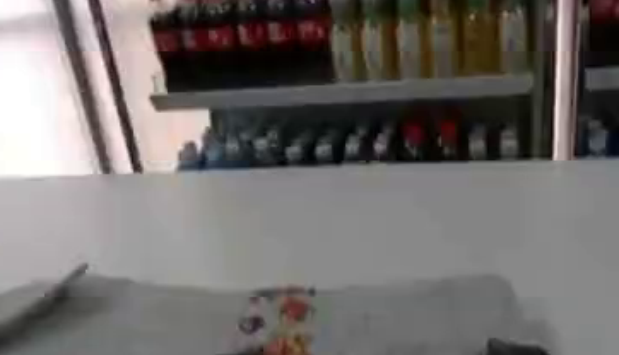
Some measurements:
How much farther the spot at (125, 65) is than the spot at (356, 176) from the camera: 1.664 metres.
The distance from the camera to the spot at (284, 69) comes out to 1.357 metres.
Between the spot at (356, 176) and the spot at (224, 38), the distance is 0.925 metres.
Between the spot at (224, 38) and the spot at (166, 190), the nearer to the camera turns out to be the spot at (166, 190).
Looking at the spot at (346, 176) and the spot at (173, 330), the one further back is the spot at (346, 176).
